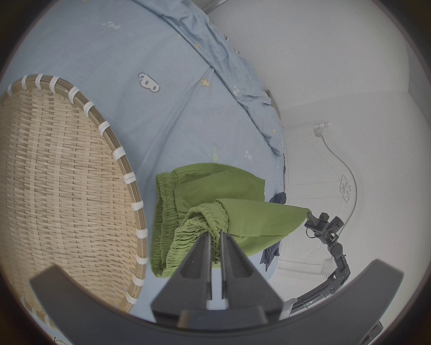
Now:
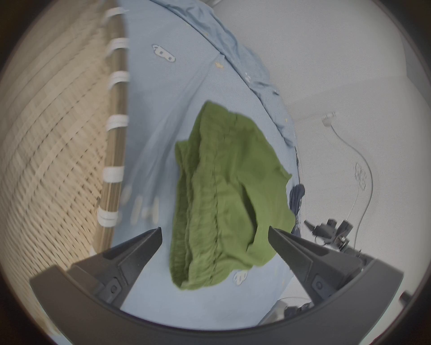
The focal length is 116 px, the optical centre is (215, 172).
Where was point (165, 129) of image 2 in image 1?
[147, 164]
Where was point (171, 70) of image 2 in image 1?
[154, 103]
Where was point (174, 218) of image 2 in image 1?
[153, 227]
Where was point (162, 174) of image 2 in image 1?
[145, 198]
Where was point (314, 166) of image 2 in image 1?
[300, 174]
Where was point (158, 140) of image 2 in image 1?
[142, 174]
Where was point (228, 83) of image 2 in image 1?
[212, 102]
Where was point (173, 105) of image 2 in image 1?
[154, 141]
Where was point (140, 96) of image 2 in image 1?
[127, 137]
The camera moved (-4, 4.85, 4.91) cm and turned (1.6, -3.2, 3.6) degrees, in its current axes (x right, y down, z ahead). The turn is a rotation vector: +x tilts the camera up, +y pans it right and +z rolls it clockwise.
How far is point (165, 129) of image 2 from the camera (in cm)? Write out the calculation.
In image 1: (147, 164)
Lens distortion: too large to triangulate
Depth ≈ 12.6 cm
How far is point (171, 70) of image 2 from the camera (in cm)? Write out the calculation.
In image 1: (154, 103)
Lens distortion: too large to triangulate
Depth ≈ 14.3 cm
